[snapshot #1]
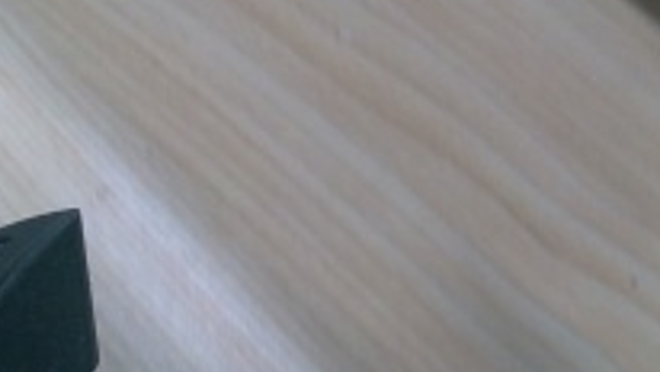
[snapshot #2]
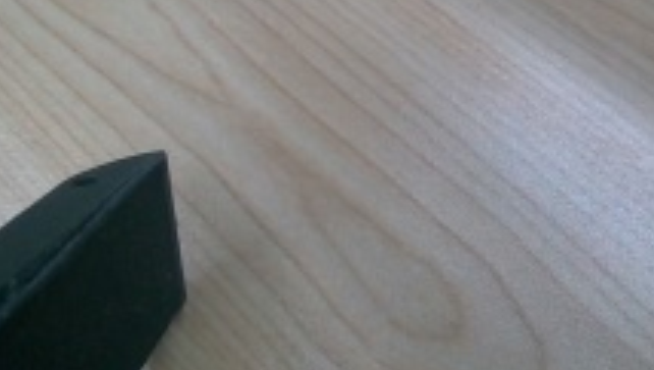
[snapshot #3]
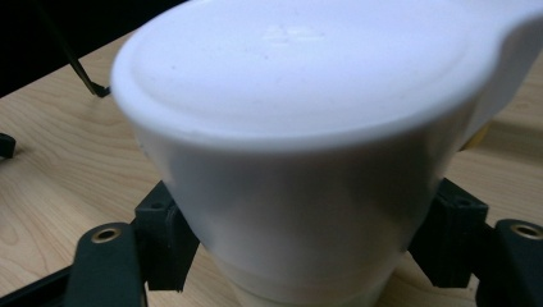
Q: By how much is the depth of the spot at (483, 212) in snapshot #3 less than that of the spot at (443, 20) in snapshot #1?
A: 0.102m
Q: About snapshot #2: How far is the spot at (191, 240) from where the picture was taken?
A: 0.101m
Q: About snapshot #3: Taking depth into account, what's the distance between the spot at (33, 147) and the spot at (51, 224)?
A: 0.099m
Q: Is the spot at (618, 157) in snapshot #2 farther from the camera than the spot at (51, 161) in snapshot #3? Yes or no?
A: no
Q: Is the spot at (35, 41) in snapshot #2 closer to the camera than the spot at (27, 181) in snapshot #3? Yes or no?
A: yes
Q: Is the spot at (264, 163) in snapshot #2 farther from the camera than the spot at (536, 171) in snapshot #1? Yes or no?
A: no
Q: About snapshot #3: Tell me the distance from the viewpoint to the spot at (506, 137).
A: 0.170m
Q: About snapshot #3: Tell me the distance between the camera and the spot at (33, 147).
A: 0.227m
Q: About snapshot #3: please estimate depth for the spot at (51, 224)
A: 0.166m
